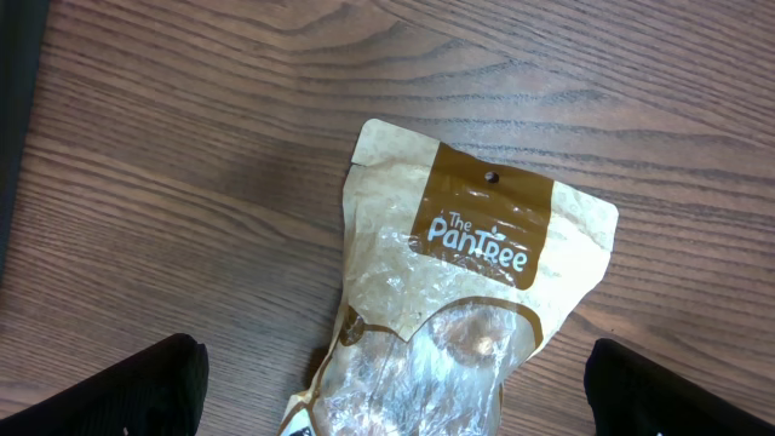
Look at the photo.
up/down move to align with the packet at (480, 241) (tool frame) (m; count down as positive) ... +0.03
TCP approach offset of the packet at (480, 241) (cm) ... 11
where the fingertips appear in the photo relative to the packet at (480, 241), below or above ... below
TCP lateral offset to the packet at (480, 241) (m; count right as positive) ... +0.05
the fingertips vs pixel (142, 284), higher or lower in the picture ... lower
